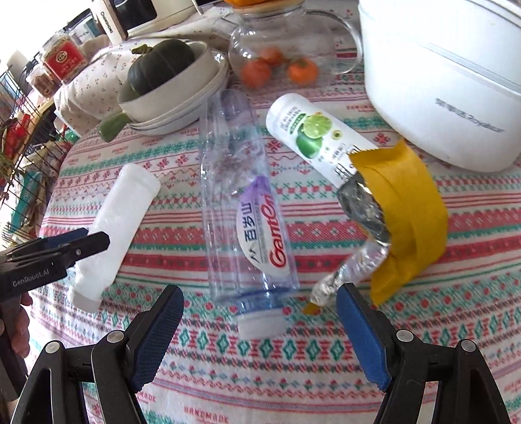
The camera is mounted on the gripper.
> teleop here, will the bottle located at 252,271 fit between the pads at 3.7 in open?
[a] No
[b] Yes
[b] Yes
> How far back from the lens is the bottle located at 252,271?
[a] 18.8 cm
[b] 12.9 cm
[b] 12.9 cm
